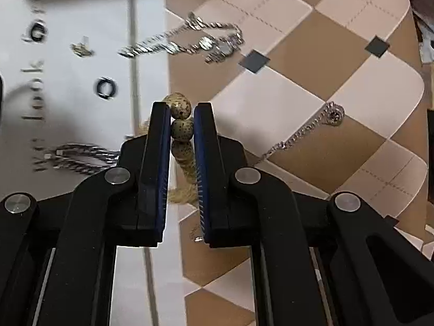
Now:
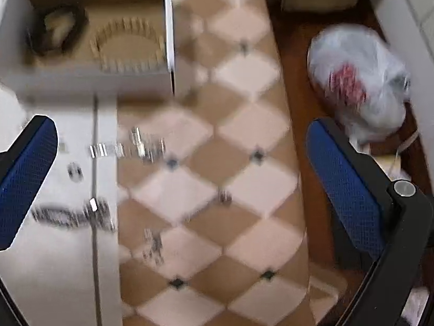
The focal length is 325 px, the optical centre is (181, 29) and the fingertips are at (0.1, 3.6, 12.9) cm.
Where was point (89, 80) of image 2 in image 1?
out of view
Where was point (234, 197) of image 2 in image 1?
[348, 110]
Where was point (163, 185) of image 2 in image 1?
[243, 95]
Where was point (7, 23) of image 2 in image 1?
out of view
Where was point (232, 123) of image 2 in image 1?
out of view
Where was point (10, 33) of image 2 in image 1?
out of view
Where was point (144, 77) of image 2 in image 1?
out of view
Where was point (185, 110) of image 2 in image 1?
out of view
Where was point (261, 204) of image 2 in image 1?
[385, 119]
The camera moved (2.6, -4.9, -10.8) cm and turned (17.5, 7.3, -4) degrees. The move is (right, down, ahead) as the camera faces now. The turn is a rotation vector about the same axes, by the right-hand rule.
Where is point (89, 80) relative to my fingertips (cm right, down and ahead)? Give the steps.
In image 1: out of view, so can't triangulate
Depth by eye ≈ 28.5 cm
Right of the camera ≈ -8.4 cm
Down from the camera ≈ 4.6 cm
From the fingertips = (right, down, depth) − fingertips = (-8.4, 4.6, 28.5) − (0.1, 3.6, 12.9) = (-8.5, 1.0, 15.6) cm
Between the fingers? no
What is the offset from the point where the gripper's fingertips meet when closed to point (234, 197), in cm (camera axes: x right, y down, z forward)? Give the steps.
In image 1: (348, 110)
Lens distortion: too large to triangulate
Depth by eye ≈ 27.4 cm
Right of the camera ≈ 5.0 cm
Down from the camera ≈ 15.8 cm
From the fingertips = (right, down, depth) − fingertips = (5.0, 15.8, 27.4) − (0.1, 3.6, 12.9) = (4.9, 12.2, 14.5) cm
Between the fingers? no
